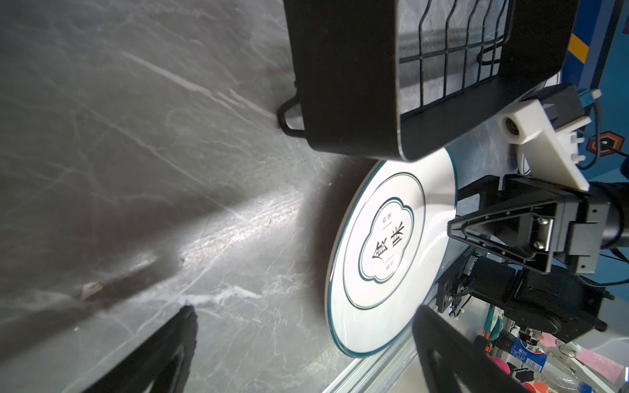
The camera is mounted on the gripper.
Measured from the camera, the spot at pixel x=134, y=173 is 0.09 metres away.
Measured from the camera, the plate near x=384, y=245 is 0.21 metres away.
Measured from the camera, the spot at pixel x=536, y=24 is 0.21 metres away.
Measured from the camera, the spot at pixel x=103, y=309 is 0.10 metres away.
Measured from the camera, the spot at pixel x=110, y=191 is 0.09 metres away.
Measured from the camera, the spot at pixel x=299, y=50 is 0.09 metres away.
